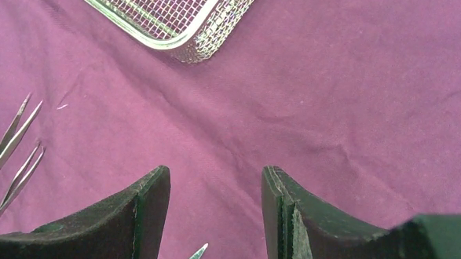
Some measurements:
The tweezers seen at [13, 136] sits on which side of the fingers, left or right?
left
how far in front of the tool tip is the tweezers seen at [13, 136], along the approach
11.6 cm
